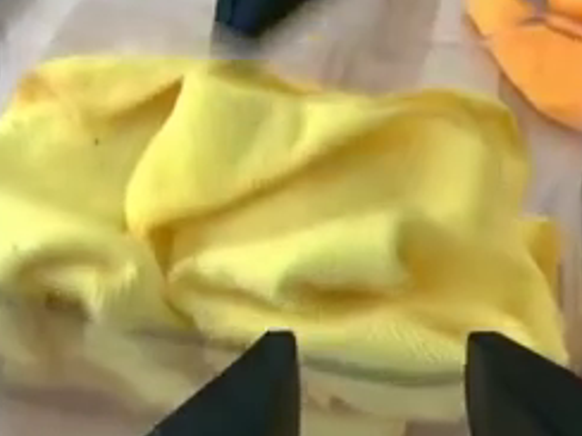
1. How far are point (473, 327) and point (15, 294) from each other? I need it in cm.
13.4 cm
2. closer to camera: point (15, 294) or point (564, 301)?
point (15, 294)
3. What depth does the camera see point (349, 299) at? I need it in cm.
21.7 cm
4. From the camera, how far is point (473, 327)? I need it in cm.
21.8 cm
